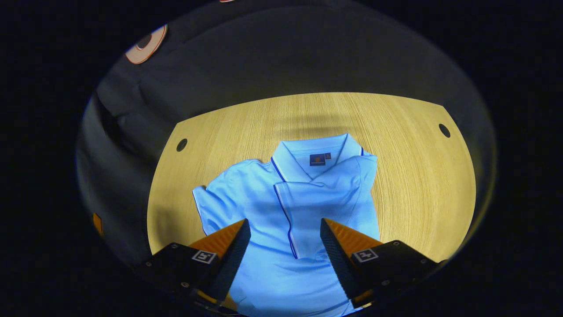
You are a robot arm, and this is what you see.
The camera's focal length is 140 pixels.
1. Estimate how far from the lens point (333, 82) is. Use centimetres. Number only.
29.8
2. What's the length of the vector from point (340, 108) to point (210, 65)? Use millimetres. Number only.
341
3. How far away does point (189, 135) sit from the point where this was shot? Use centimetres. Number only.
39.4
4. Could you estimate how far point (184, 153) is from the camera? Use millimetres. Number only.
361
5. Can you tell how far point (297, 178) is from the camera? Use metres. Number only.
0.244
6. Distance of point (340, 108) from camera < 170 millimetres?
No
